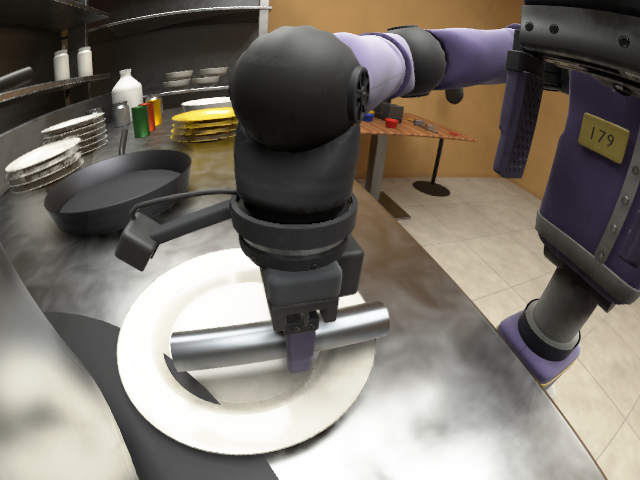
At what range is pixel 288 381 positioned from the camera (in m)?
0.221

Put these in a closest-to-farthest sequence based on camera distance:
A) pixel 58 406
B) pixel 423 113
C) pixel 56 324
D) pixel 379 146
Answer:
1. pixel 58 406
2. pixel 56 324
3. pixel 379 146
4. pixel 423 113

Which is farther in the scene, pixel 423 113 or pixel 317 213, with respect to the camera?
pixel 423 113

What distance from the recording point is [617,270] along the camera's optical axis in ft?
0.706

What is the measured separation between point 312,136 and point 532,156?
437.4cm

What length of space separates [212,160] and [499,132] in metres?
3.953

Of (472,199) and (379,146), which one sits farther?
(472,199)

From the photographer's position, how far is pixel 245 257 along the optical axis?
33.7 cm

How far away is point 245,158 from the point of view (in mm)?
135

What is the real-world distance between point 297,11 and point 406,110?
58.78 inches

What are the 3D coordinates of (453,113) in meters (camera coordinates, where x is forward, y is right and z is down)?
(2.980, 1.547, -1.466)

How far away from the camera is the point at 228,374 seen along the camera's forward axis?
0.221 meters

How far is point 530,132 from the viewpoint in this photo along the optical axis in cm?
11.6

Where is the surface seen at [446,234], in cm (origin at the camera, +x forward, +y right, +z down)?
(223.7, 101.8, -4.4)

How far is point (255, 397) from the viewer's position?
0.205 metres

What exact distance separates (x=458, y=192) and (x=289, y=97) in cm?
336.4

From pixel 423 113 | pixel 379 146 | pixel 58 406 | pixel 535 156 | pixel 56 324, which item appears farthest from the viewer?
pixel 535 156

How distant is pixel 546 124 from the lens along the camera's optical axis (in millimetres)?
2861

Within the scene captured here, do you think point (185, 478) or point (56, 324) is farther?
point (56, 324)

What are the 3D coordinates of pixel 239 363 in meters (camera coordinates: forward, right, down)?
(0.201, -0.059, 0.091)

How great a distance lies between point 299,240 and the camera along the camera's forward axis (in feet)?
0.441

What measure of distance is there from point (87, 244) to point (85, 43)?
1.750 m

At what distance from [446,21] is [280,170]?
3453mm
